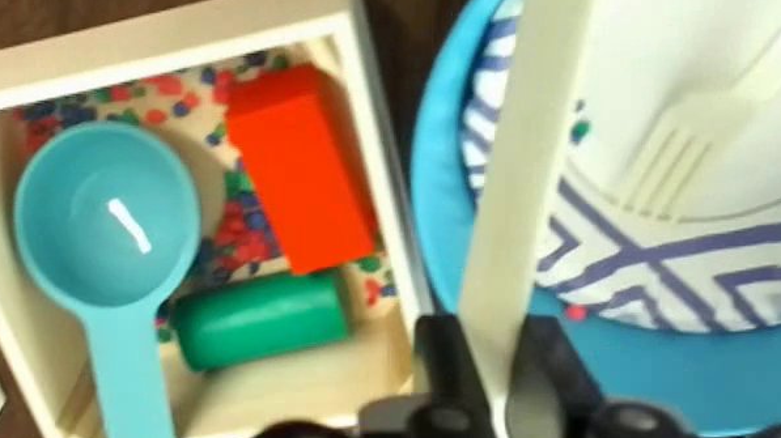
**How far apart, point to point, are the red block near (285, 115) and the green cylinder near (262, 318)?**
approximately 78 mm

**How far is the blue scoop near (105, 194) to the blue bowl near (739, 379)?**
approximately 212 mm

**In this image, is the green cylinder narrower than 15 mm? (yes/no)**
no

**What's the physical length of the green cylinder?**
approximately 60 mm

**distance camera the green cylinder**
approximately 332 mm

